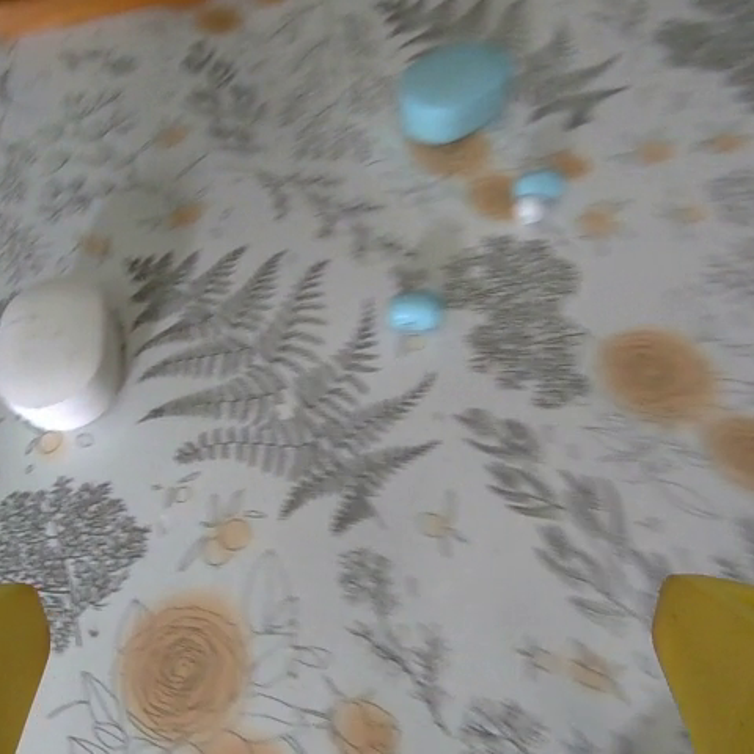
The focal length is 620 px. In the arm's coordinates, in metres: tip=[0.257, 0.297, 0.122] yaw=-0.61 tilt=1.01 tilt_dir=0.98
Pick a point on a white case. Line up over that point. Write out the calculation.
White case: pixel (60, 352)
Spot straight below the gripper: (362, 687)
Offset right in the picture ≈ -0.105 m
Offset up in the picture ≈ 0.108 m
Picture right, in the arm's axes = (cos(yaw), sin(yaw)) = (cos(-0.61), sin(-0.61)) = (0.820, -0.573)
Picture up, in the arm's axes = (-sin(yaw), cos(yaw)) = (0.573, 0.820)
Move = offset right × picture right + offset up × picture up = -0.105 × (0.820, -0.573) + 0.108 × (0.573, 0.820) = (-0.024, 0.149) m
Goal = tip + move = (0.257, 0.297) + (-0.024, 0.149) = (0.233, 0.446) m
Length of the move = √((-0.024)² + 0.149²) = 0.151 m
Lined up before the move (within 0.02 m)? 0.151 ≥ 0.02, so no
